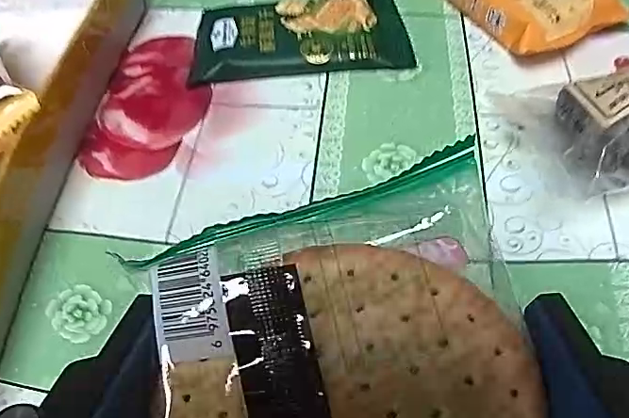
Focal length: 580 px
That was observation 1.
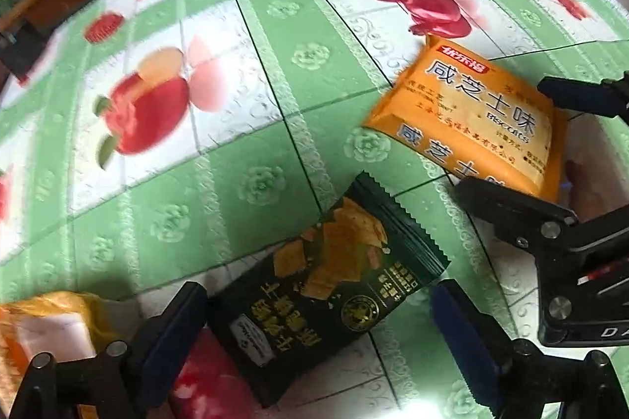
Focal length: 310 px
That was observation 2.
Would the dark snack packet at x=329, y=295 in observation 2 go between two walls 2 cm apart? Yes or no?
No.
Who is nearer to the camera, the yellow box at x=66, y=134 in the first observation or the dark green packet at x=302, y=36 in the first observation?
yellow box
